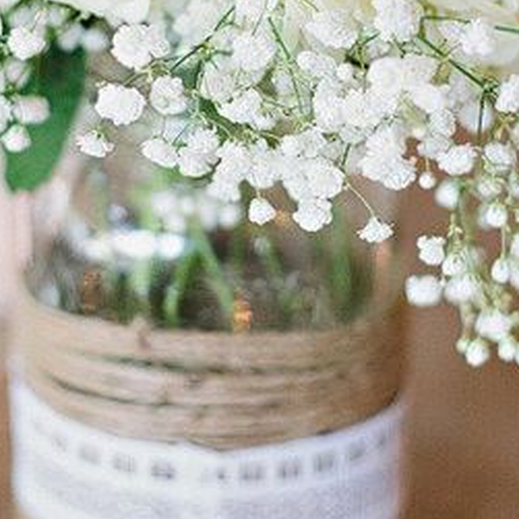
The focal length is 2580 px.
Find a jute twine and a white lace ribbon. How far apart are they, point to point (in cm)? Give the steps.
Jute twine: pixel (214, 420), depth ≈ 59.8 cm
White lace ribbon: pixel (205, 493), depth ≈ 60.1 cm
Offset across the image ≈ 1.8 cm
Depth offset = 60.1 − 59.8 = 0.3 cm
Straight-line distance = √(offset across the image² + depth offset²) = √(1.8² + 0.3²) = 1.8 cm
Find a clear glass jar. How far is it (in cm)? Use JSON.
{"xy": [205, 288], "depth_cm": 61.0}
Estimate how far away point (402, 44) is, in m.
0.549
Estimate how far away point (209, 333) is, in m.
0.596
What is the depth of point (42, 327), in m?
0.615
